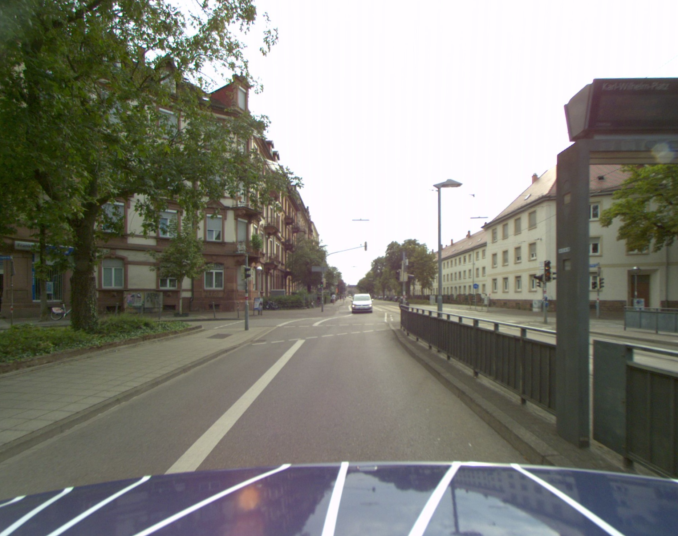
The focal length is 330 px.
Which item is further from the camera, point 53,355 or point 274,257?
point 274,257

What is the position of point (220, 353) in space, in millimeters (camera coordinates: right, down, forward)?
(-3466, 2494, 9526)

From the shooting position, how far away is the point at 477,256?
60.0 m

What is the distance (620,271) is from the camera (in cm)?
2721

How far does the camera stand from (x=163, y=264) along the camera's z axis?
814 inches

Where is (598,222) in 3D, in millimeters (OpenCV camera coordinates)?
(22123, -3804, 28208)

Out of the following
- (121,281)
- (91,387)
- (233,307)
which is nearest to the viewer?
(91,387)

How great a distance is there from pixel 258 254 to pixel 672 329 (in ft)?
81.5

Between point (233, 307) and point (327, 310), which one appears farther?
point (327, 310)

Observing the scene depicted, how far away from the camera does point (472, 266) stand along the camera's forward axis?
203ft

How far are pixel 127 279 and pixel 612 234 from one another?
37.8 metres

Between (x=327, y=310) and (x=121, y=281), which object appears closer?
(x=121, y=281)

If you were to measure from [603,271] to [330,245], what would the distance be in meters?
29.4

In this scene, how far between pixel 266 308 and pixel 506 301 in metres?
26.1

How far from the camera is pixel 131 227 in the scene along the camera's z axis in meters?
23.2

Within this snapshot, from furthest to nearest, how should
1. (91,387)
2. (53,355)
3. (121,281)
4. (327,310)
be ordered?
(327,310) → (121,281) → (53,355) → (91,387)

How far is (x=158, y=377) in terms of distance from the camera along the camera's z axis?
661cm

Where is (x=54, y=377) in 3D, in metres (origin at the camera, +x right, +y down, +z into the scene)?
(-5.42, 2.11, 6.25)

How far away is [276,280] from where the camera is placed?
38.0 m

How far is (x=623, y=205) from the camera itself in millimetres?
22799

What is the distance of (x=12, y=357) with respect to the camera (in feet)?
20.2

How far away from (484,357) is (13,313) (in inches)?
956

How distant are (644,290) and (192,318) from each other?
3530 cm
